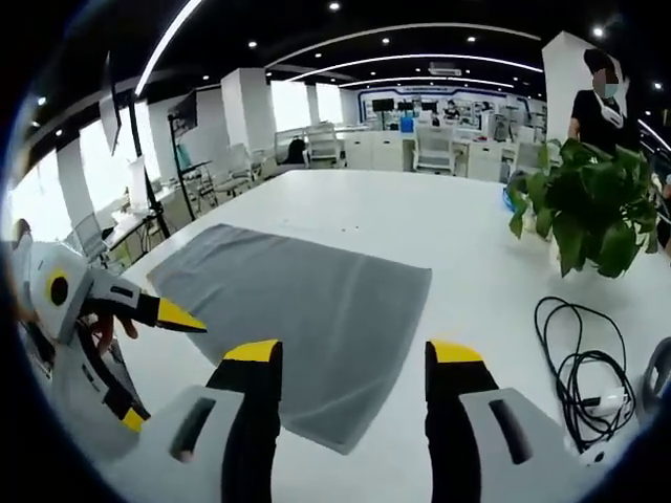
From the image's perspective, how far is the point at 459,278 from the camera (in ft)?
1.221

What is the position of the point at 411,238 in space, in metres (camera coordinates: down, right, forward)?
(-0.015, 0.151, 0.504)

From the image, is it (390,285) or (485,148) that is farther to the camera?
(485,148)

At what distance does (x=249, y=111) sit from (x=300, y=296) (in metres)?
5.040

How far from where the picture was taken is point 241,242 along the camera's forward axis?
58.3 centimetres

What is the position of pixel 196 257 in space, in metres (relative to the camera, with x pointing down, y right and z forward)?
(0.037, -0.442, 0.543)

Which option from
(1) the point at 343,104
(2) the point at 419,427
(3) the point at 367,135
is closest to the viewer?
(2) the point at 419,427

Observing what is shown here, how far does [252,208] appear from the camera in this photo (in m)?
0.818

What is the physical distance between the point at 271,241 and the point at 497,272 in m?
0.544

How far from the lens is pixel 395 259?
1.466ft

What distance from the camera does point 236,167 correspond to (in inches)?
130.54

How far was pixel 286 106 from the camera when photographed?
202.83 inches

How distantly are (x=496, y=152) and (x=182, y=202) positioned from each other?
361.4cm

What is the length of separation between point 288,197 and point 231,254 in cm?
40.2

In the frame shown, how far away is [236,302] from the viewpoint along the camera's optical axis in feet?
1.256

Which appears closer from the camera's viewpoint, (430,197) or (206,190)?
(430,197)

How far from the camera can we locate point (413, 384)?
226 mm

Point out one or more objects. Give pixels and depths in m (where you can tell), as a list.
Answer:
- grey towel (304,303): 0.370 m
- white bench (462,225): 0.529 m
- coiled black cable (577,368)
- potted plant (592,204)
